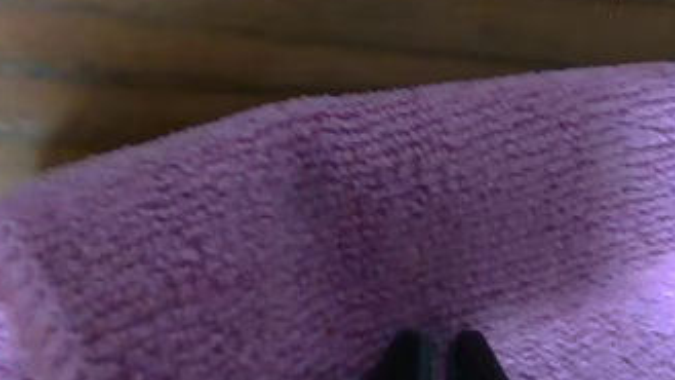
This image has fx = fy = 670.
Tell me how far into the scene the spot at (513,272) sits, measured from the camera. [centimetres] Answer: Around 9.5cm.
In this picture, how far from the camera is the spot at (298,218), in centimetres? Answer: Around 9.0cm.
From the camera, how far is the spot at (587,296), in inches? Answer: Around 3.9in.
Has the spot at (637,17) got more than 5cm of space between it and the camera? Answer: Yes.
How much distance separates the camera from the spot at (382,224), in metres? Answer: Around 0.091m.
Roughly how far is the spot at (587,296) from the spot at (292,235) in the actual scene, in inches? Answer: Around 1.8in.
